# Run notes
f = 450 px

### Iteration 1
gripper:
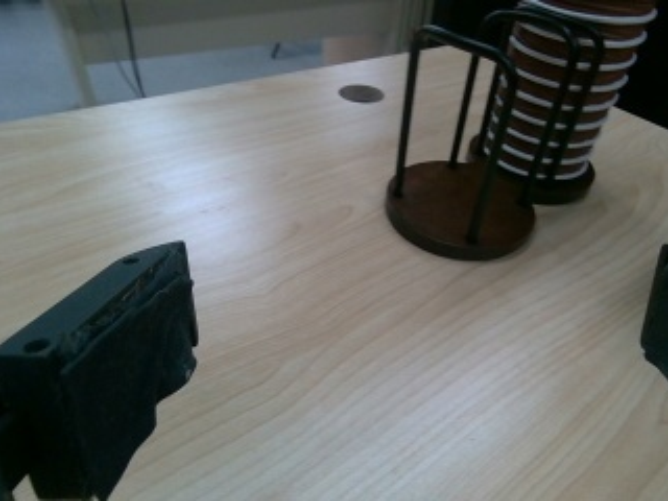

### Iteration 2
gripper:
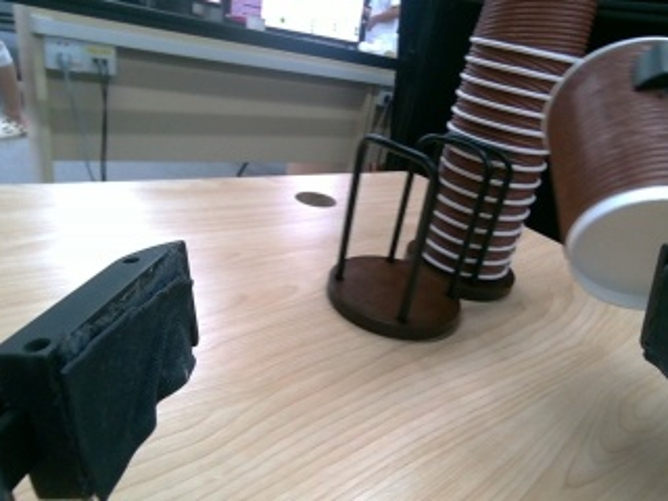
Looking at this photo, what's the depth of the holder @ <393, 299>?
34.1 cm.
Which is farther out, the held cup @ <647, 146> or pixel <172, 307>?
The held cup @ <647, 146>.
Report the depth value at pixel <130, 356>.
7.1 cm.
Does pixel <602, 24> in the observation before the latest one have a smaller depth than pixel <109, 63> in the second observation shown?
Yes.
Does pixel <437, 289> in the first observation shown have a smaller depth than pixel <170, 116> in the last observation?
Yes.
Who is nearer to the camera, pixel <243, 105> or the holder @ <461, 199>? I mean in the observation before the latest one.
The holder @ <461, 199>.
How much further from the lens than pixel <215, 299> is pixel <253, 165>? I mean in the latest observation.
240.1 cm.
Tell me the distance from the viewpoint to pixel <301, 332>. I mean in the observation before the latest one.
24.2 cm.
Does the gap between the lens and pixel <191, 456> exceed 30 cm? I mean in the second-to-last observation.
No.
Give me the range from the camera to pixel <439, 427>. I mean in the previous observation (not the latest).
20.3 cm.
